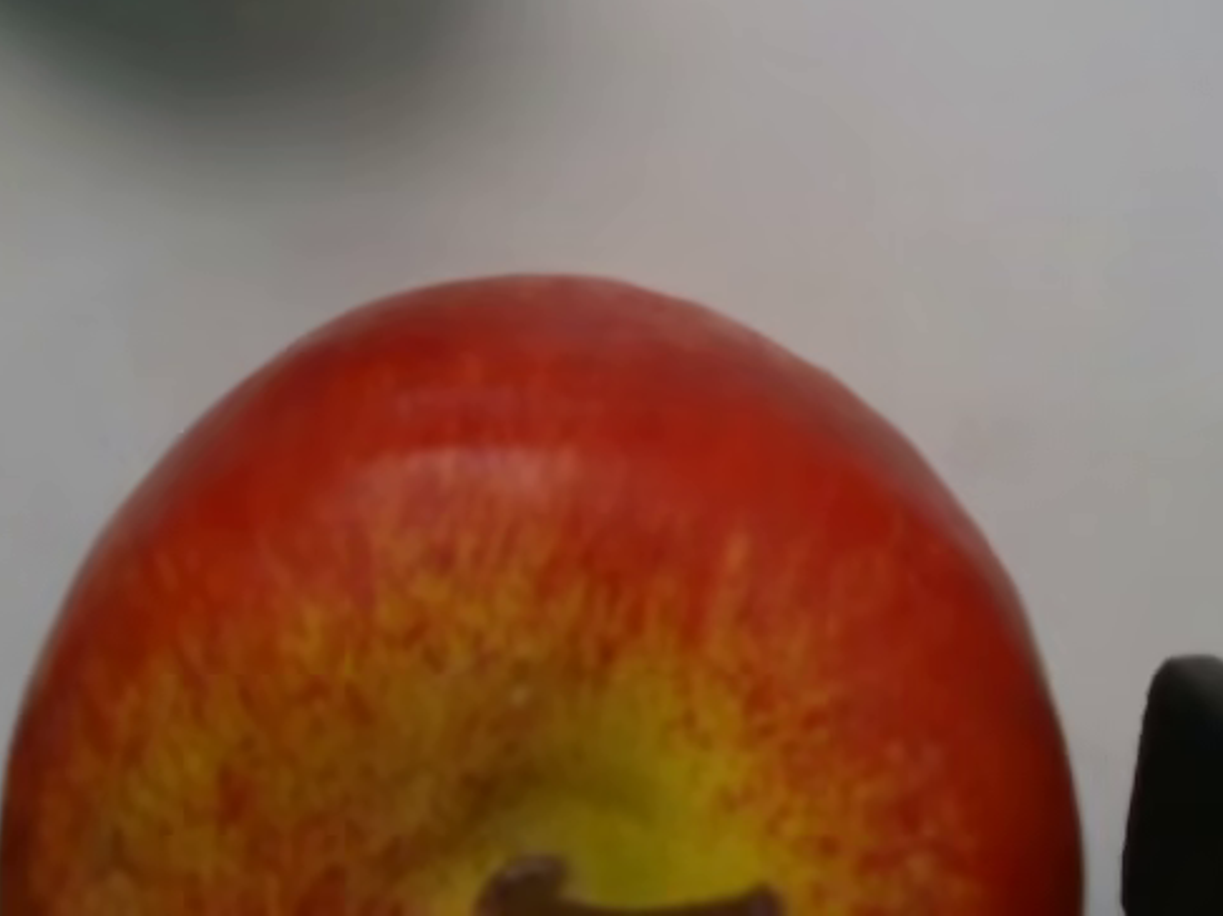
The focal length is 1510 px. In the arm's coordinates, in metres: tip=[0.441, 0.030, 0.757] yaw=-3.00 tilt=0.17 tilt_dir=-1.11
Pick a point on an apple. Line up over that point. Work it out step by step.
Apple: pixel (532, 590)
Where the gripper would land: (558, 711)
Offset right in the picture: about -0.001 m
Offset up in the picture: about 0.019 m
Picture right, in the arm's axes = (cos(yaw), sin(yaw)) = (cos(-3.00), sin(-3.00)) = (-0.990, -0.141)
Picture up, in the arm's axes = (-sin(yaw), cos(yaw)) = (0.141, -0.990)
Move = offset right * picture right + offset up * picture up = -0.001 * (-0.990, -0.141) + 0.019 * (0.141, -0.990) = (0.004, -0.019) m
Target = tip + move = (0.441, 0.030) + (0.004, -0.019) = (0.445, 0.011) m
Length of the move = sqrt(0.004^2 + (-0.019)^2) = 0.019 m
Lined up already (within 0.02 m)? 0.019 < 0.02, so yes
